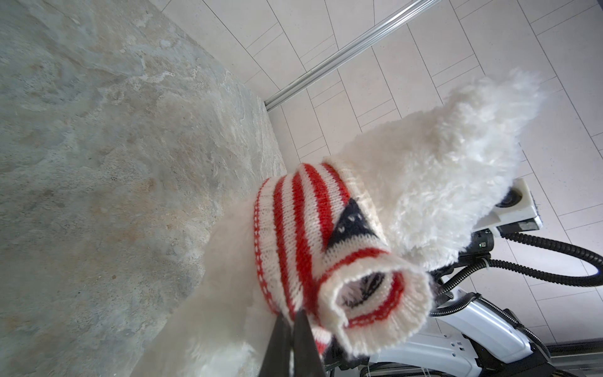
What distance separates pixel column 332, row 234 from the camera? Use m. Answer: 0.087 meters
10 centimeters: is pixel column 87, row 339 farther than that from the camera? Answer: Yes
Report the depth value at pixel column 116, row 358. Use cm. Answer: 20.1 centimeters
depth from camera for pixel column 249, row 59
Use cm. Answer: 68.0 centimeters
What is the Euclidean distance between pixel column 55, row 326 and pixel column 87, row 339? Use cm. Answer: 2.7 centimeters
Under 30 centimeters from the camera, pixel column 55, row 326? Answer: Yes
